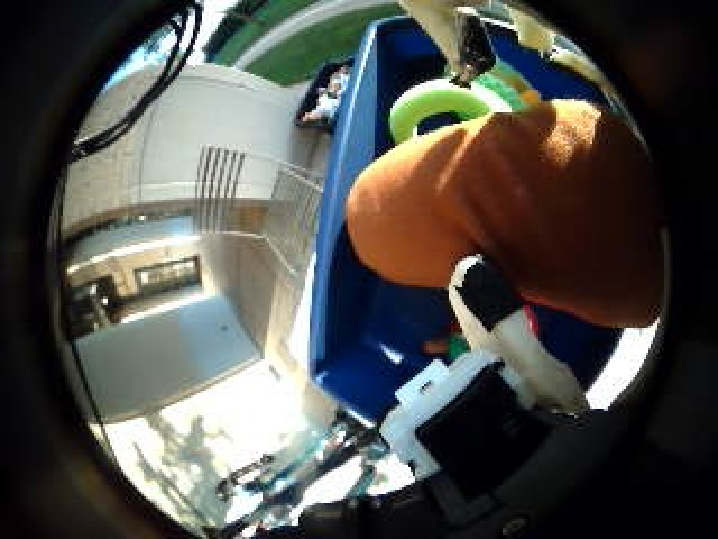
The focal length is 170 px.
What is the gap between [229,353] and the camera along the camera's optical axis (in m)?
2.50

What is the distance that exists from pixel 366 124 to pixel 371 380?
24.7cm

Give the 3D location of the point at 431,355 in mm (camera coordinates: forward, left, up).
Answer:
(183, -90, -110)

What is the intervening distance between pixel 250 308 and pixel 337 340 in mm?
3014

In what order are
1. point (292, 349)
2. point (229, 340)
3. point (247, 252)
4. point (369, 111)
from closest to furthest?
point (369, 111) < point (292, 349) < point (247, 252) < point (229, 340)

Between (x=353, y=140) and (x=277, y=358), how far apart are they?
9.826ft

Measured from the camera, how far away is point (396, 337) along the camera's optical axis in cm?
20.6

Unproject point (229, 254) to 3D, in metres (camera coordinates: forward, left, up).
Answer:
(2.665, 2.342, 0.193)

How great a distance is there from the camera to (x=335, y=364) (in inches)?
7.21

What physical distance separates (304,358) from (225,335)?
364.7cm

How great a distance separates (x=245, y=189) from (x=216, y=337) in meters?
3.19

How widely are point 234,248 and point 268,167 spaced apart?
2167 millimetres

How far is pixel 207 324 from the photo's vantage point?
102.99 inches

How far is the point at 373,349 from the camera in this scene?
21.9 centimetres

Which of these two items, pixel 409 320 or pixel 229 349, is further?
pixel 229 349

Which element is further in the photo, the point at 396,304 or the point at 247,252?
the point at 247,252

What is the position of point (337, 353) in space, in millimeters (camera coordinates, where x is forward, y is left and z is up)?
(189, 24, -105)

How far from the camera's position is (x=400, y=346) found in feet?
0.67

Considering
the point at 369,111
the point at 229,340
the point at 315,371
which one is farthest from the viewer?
the point at 229,340

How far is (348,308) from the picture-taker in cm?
17.2

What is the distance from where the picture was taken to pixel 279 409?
7.371 feet

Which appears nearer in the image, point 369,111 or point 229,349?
point 369,111

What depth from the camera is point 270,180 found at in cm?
108.4
